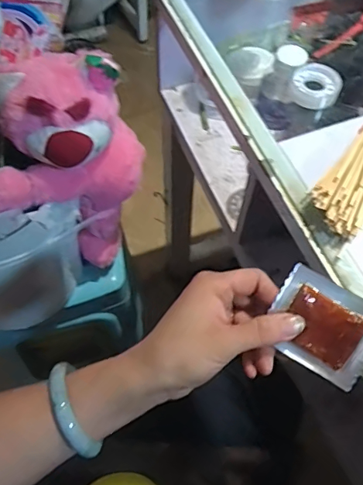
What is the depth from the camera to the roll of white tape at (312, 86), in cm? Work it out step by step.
Edge pixels: (288, 86), (343, 86)
Physical size across the view ≈ 5.7 cm
Size in pixels = 343 − 288 = 55 px
Focal length ≈ 460 px
Distance = focal length × physical size ÷ size in pixels = 460 × 5.7 ÷ 55 = 47.7 cm
